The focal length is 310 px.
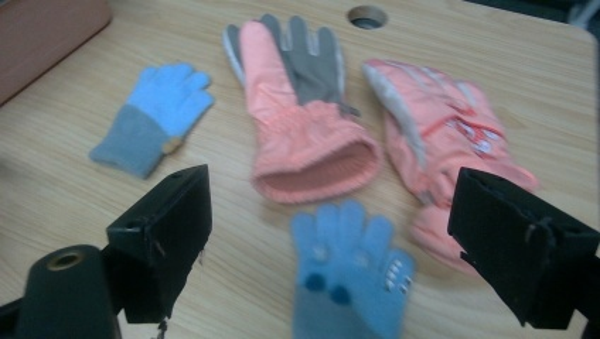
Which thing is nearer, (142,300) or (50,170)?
(142,300)

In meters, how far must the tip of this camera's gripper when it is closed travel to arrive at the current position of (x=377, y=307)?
0.124

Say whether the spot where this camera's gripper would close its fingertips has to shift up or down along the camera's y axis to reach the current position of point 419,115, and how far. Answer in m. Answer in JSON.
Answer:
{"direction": "up", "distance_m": 0.047}

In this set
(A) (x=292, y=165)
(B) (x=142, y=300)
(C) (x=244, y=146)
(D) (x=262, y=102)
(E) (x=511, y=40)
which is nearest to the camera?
(B) (x=142, y=300)

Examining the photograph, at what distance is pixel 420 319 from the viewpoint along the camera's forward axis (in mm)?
202

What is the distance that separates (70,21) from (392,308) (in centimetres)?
41.6

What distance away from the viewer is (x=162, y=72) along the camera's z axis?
1.043ft

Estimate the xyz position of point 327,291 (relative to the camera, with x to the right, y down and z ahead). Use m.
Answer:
(0.018, 0.080, 0.200)

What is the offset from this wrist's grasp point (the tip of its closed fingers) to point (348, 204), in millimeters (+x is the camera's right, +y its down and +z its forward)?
(29, 21, 127)

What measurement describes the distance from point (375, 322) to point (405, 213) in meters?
0.086

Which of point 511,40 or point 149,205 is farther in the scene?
point 511,40

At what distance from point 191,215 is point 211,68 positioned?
0.931ft

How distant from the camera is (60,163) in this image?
0.883 ft

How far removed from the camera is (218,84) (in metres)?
0.318

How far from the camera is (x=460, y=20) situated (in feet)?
1.215

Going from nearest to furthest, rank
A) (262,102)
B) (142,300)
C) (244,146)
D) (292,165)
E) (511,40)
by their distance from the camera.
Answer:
(142,300) < (292,165) < (262,102) < (244,146) < (511,40)

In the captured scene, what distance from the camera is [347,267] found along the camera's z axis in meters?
0.210

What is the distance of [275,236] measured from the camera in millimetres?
233

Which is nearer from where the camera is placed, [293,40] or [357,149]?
[357,149]

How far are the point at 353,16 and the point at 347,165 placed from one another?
9.69 inches

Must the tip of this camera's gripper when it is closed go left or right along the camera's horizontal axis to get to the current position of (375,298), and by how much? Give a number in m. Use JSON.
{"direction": "right", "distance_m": 0.041}

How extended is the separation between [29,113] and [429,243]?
378mm

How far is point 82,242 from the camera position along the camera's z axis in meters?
0.232

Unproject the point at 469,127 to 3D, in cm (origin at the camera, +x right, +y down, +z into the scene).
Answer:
(13.0, -3.2, 23.5)

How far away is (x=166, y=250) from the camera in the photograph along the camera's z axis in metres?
0.069

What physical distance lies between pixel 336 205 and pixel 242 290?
9.4 centimetres

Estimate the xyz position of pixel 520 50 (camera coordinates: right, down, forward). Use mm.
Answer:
(247, -133, 341)
